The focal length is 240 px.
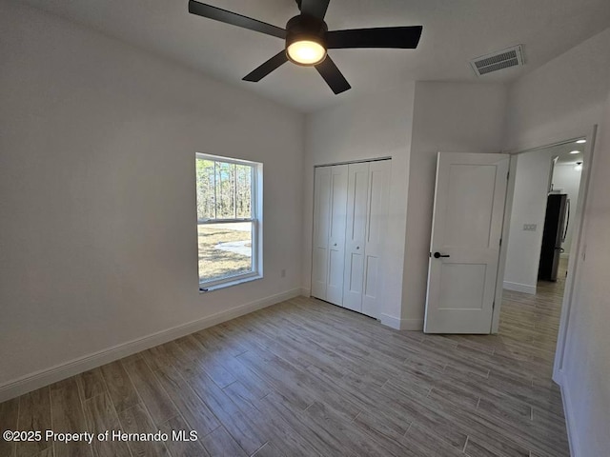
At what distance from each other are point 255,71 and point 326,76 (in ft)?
1.82

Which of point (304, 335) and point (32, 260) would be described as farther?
point (304, 335)

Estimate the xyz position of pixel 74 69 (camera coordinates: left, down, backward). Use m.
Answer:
(1.84, -1.28, -1.95)

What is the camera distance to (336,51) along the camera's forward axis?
2209 mm

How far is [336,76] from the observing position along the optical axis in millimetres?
1848

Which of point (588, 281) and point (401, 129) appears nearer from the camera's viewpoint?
point (588, 281)

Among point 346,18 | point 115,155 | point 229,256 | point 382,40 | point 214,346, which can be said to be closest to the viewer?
point 382,40

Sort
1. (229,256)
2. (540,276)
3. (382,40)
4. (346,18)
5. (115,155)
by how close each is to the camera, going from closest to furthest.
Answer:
(382,40) < (346,18) < (115,155) < (229,256) < (540,276)

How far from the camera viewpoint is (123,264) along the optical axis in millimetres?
2283

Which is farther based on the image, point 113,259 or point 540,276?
point 540,276

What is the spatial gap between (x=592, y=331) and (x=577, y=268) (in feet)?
2.44

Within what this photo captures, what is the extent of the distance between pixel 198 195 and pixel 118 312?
1.40 metres

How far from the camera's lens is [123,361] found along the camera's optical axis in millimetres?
2283

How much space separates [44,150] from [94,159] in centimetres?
29

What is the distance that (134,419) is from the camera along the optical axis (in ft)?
5.50

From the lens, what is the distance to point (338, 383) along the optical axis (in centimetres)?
205

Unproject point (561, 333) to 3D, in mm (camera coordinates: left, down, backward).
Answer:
(-2224, 912, -2109)

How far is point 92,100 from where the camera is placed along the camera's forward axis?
2.04 metres

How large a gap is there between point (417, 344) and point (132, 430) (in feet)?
8.48

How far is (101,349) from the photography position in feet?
7.26

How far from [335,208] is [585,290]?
2.53 m

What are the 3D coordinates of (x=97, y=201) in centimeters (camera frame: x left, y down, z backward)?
(180, -24, -211)

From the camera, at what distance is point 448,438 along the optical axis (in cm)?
158
